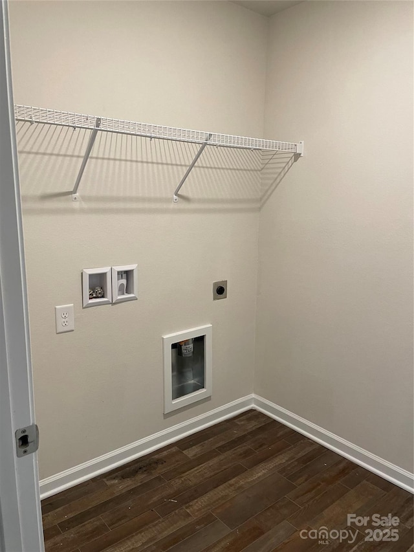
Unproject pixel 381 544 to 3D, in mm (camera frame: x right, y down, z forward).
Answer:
(756, 1164, 1883)

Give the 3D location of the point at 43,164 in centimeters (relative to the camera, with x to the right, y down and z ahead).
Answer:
(-73, -49, 193)

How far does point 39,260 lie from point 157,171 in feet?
2.53

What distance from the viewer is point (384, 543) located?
6.18 feet

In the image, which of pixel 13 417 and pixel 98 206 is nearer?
pixel 13 417

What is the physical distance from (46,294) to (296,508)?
1.56 m

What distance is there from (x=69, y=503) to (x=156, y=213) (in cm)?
151

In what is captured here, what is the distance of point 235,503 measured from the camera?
2115 millimetres

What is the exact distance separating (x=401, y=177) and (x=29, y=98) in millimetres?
1742

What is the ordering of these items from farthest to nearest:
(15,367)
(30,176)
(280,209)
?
(280,209) → (30,176) → (15,367)

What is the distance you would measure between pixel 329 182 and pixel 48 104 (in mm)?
1496

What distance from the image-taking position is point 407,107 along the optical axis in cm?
205

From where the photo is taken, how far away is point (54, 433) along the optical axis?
7.03 feet

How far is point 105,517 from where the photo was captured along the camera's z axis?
6.61 feet

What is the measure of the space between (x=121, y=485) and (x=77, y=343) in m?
0.77

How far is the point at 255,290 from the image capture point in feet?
9.69

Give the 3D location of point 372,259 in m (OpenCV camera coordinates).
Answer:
(0.86, -0.08, 2.27)

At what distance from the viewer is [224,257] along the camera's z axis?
272cm

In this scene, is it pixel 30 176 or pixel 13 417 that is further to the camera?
pixel 30 176

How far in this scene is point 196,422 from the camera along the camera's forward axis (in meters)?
2.75

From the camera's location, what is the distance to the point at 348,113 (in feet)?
7.55

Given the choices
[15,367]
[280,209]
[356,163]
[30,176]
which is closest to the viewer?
[15,367]
